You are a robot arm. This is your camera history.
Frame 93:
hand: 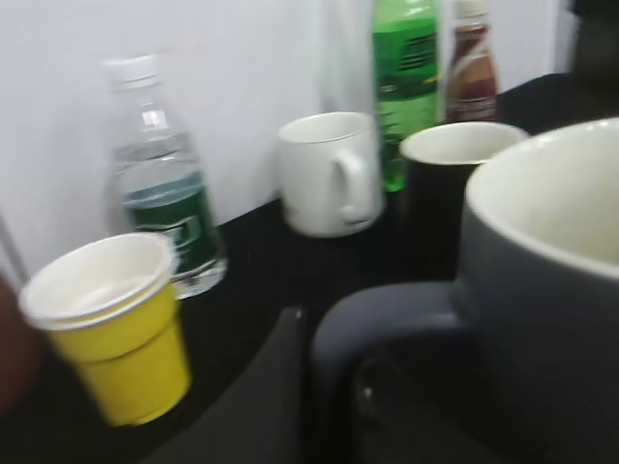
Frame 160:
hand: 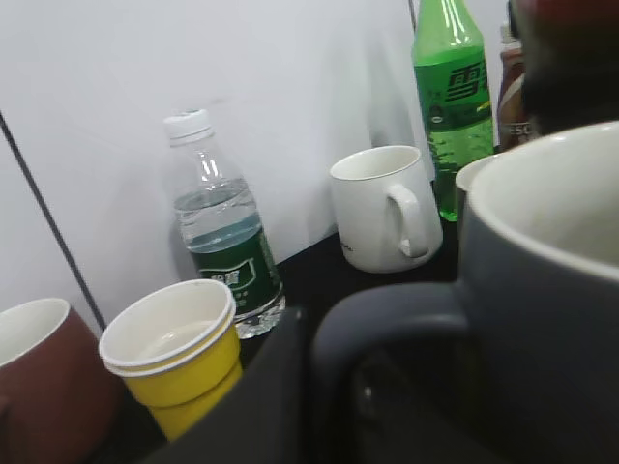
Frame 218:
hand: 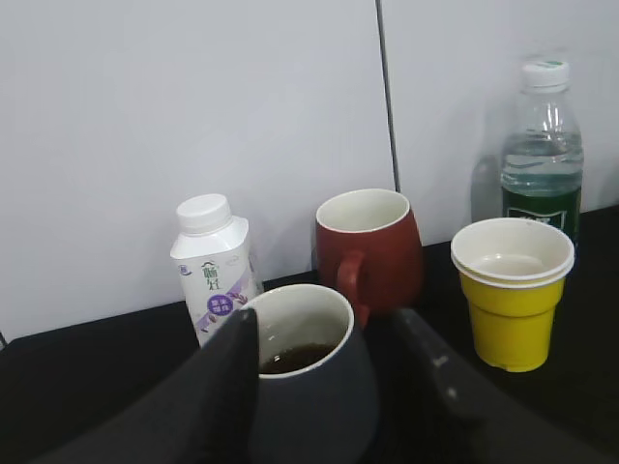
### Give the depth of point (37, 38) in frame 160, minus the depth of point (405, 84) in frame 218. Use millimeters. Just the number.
-78

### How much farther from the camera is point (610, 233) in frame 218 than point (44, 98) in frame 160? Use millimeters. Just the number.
96

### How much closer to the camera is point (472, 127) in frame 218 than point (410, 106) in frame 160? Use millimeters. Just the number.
97

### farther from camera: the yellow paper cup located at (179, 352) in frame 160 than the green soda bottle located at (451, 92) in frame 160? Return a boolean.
false

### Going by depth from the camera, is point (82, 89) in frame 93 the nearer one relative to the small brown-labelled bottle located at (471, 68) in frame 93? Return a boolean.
true

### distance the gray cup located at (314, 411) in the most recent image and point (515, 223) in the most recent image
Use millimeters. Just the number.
187

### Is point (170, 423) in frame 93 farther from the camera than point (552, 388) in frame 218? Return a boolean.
false

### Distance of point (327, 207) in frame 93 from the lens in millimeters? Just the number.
382

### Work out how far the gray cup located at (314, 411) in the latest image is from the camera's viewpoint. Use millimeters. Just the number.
244

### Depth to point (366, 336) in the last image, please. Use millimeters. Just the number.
360

